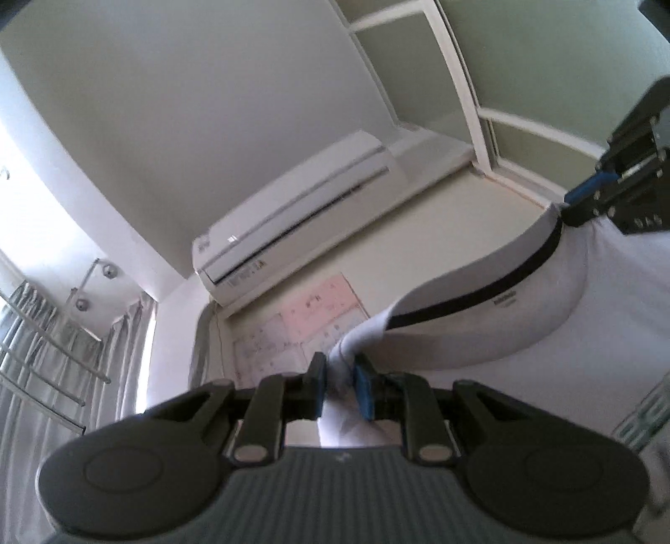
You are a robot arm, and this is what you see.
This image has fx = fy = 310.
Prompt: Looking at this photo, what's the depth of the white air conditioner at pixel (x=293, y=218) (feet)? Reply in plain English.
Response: The white air conditioner at pixel (x=293, y=218) sits 4.8 feet from the camera.

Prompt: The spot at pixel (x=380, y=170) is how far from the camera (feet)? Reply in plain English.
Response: Relative to the camera, the spot at pixel (x=380, y=170) sits at a depth of 4.6 feet.

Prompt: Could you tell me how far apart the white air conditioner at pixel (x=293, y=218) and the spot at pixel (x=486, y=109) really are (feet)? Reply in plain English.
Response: From the white air conditioner at pixel (x=293, y=218) to the spot at pixel (x=486, y=109) it is 3.3 feet.

